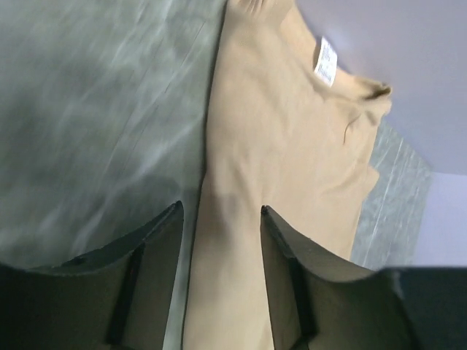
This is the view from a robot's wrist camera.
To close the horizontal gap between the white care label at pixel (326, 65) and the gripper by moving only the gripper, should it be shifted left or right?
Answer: Right
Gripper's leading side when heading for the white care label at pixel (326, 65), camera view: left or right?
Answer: Right
